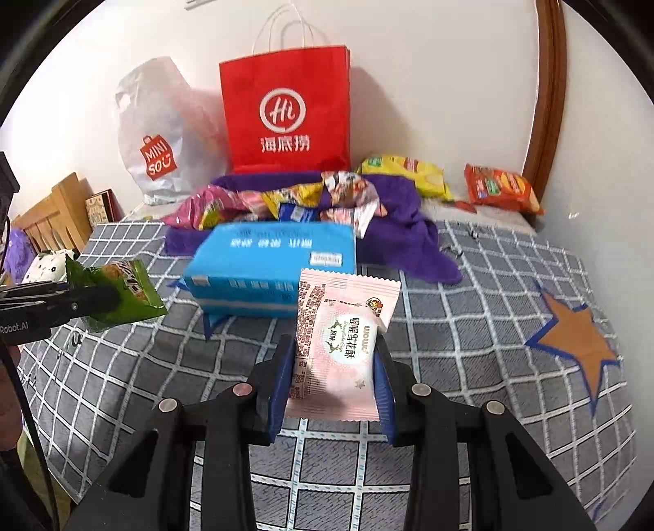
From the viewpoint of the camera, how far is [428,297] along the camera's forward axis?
24.9cm

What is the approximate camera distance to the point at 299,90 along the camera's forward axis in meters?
0.33

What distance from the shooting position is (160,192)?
442 millimetres

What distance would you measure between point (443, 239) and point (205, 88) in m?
0.59

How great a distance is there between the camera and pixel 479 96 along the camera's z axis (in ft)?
1.23

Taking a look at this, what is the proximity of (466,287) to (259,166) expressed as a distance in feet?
1.36

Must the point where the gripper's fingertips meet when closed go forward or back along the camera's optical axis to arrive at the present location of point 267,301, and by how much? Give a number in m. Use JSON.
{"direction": "forward", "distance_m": 0.086}

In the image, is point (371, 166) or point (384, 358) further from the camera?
point (371, 166)

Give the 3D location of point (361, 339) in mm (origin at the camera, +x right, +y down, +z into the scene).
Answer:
(13, 27, 108)

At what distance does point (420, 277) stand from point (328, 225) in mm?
118

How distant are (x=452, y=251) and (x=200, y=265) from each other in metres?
0.29

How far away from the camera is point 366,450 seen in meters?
0.14

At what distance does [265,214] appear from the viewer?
33.0 cm

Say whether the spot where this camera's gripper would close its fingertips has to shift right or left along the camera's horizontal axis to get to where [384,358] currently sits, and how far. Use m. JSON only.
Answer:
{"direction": "right", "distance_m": 0.020}

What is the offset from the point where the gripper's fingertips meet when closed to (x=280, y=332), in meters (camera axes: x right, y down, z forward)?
(-0.047, 0.013, 0.091)

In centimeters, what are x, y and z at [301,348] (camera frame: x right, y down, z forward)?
(-1.4, 3.2, 11.1)

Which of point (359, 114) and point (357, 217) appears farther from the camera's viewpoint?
point (359, 114)

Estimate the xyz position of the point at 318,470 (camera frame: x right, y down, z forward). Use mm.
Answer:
(-9, 127, 131)

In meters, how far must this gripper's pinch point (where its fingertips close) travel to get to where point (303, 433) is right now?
0.08

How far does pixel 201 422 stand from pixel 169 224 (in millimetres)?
309

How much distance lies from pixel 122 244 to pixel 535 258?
69.6 cm

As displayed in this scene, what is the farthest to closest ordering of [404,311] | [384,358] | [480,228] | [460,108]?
[460,108], [480,228], [404,311], [384,358]

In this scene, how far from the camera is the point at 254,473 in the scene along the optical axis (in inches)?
4.92

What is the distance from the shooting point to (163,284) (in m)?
0.27

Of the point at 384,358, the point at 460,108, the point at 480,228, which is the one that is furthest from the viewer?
the point at 460,108

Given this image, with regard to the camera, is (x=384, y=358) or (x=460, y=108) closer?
(x=384, y=358)

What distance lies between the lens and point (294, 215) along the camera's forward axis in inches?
12.02
